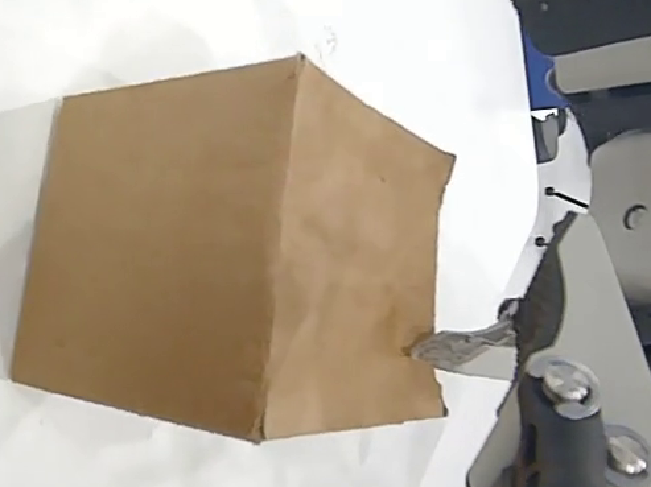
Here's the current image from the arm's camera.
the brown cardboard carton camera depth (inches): 5
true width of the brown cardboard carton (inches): 3
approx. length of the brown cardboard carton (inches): 4
